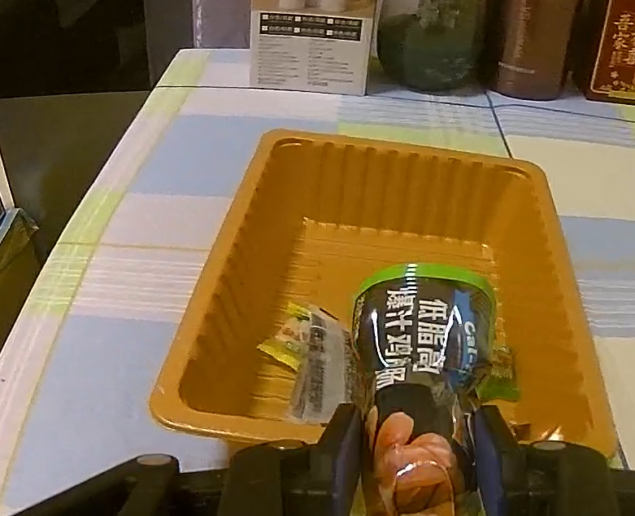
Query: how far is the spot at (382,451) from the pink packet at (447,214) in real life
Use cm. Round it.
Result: not found
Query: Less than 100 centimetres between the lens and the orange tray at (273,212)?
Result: yes
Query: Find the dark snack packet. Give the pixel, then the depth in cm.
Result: (419,374), 16 centimetres
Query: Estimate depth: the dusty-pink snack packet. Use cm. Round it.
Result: not in this picture
